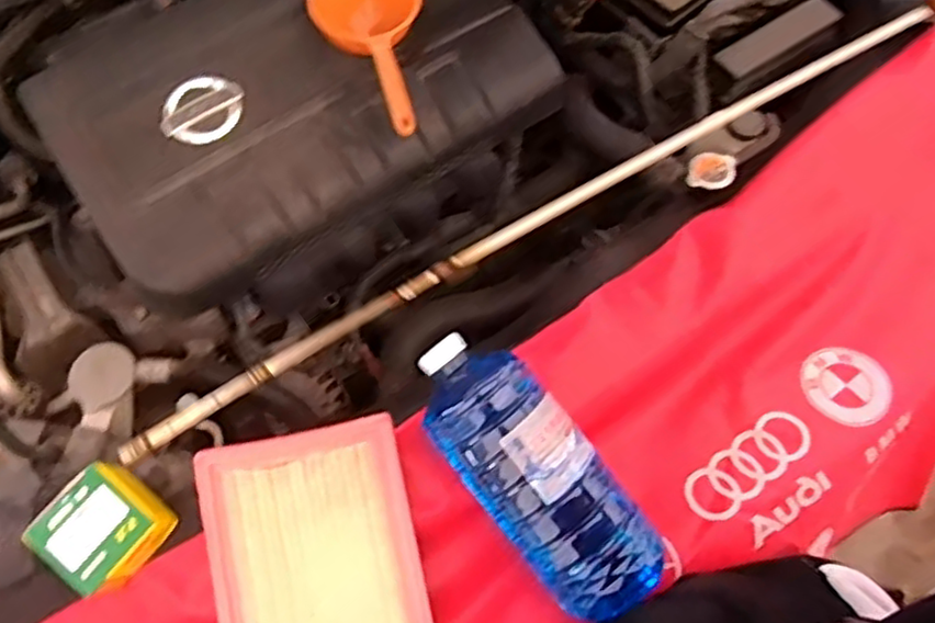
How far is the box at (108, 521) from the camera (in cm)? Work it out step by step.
Edges: (143, 482), (56, 575)
Real span ≈ 10.1 cm
Span in pixels = √((143 − 56)² + (575 − 482)²) = 127 px
Focal length ≈ 720 px
Distance from the camera = focal length × real span / span in pixels = 720 × 10.1 / 127 = 57.3 cm
